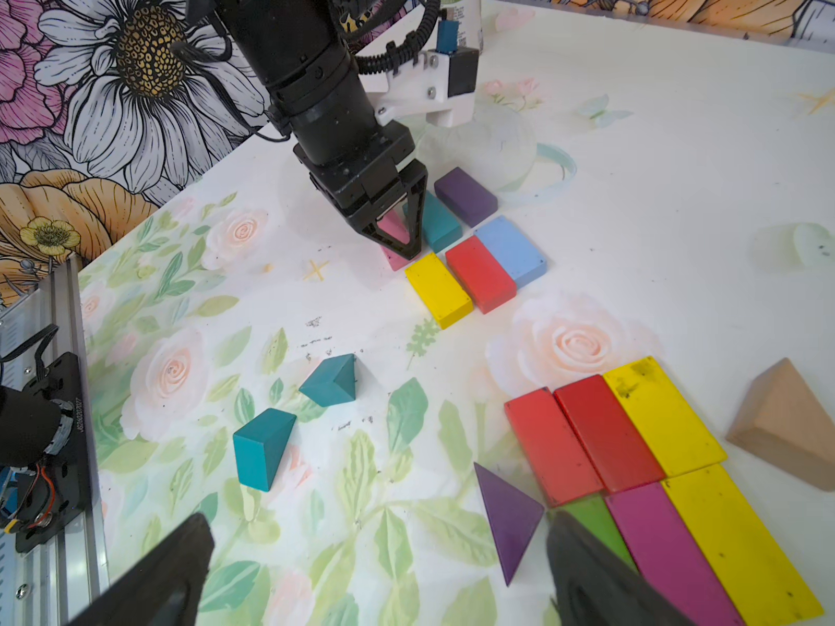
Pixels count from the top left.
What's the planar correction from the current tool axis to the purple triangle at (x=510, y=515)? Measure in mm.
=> 69 millimetres right and 78 millimetres down
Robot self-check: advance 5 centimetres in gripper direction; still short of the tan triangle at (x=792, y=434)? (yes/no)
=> yes
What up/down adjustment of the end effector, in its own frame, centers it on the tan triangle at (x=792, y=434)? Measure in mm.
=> 28 millimetres down
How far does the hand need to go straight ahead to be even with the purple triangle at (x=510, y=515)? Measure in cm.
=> roughly 6.3 centimetres
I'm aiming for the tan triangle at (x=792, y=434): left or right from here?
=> right
